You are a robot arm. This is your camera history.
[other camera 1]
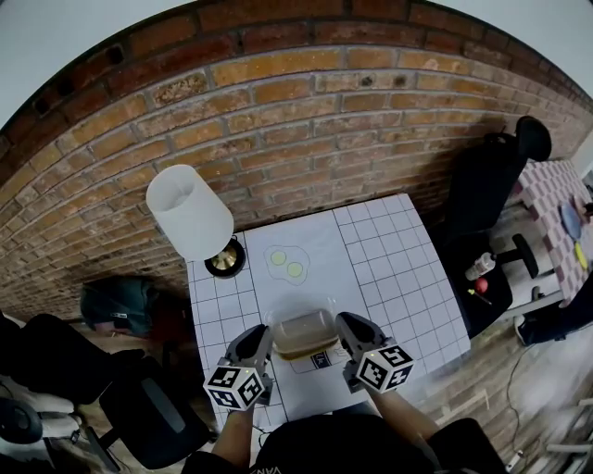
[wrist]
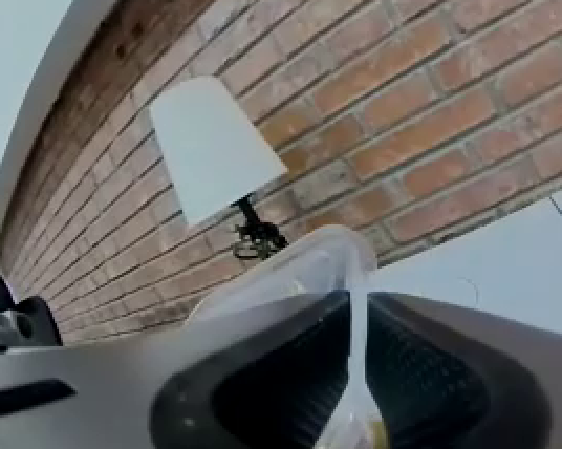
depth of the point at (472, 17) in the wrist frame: 305 millimetres
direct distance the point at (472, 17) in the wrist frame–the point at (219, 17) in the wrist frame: 425 millimetres
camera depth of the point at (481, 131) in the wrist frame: 366 millimetres
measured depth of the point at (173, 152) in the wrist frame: 426 millimetres
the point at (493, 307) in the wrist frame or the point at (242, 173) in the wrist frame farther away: the point at (242, 173) in the wrist frame
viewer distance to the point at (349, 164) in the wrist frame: 485 millimetres
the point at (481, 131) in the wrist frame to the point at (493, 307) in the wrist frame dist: 244 millimetres
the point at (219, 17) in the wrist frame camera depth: 490 millimetres
